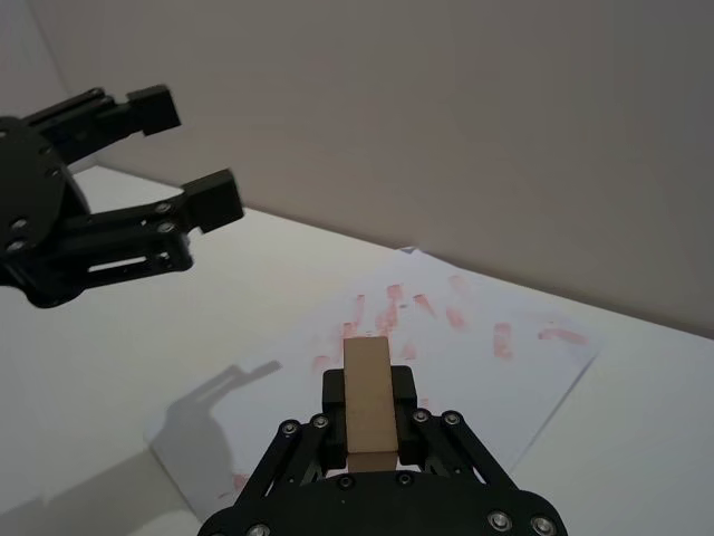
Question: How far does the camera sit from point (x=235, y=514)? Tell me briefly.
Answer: Roughly 10.1 centimeters from the viewpoint.

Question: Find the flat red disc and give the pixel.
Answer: I don't see any flat red disc in this image.

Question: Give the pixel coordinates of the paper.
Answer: (x=480, y=347)

